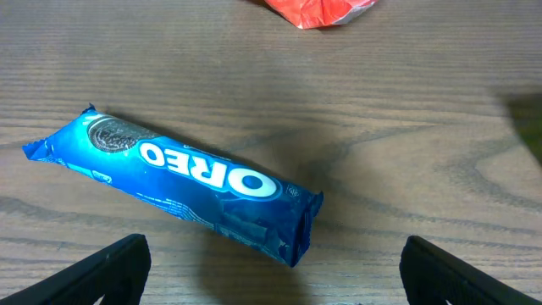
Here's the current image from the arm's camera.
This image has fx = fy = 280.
(1) Suppose I flip the picture like a mirror. Where does the Oreo packet seen at (204,187) land relative to the red packet seen at (311,13): left or right?
Solution: right
(2) If the arm picks up the red packet seen at (311,13) and sets it down on the Oreo packet seen at (204,187), is its sideways motion in the image leftward?
Solution: yes
